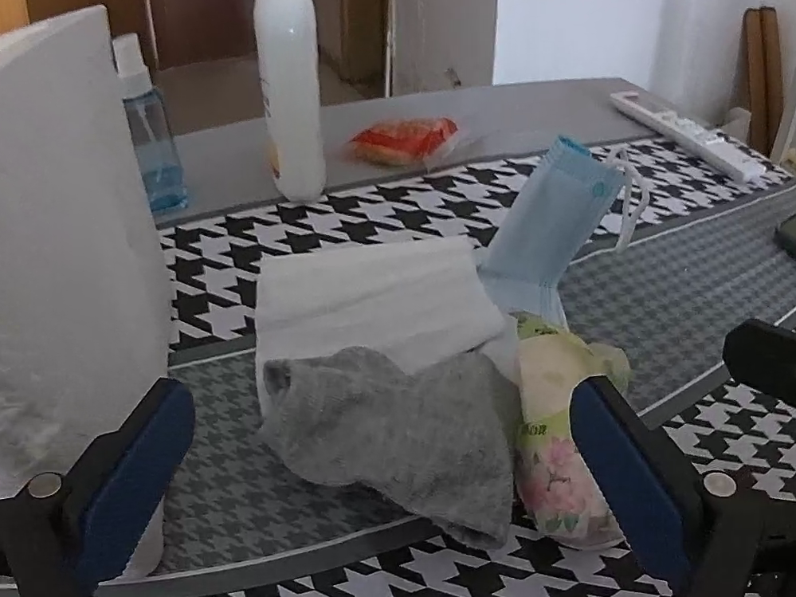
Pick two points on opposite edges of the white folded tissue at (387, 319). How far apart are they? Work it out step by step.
Physical size ≈ 11.7 cm
Opposite edges: (256, 337), (495, 305)
Size in pixels = √((495 - 256)² + (337 - 305)²) = 241 px
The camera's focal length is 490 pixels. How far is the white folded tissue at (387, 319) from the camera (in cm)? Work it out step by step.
Distance from the camera = focal length · physical size / size in pixels = 490 · 11.7 / 241 = 23.8 cm
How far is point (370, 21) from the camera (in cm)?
262.1
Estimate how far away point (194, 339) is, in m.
0.234
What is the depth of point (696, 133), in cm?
40.1
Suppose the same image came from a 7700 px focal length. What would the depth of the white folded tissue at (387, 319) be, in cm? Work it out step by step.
Distance from the camera = focal length · physical size / size in pixels = 7700 · 11.7 / 241 = 373.8 cm
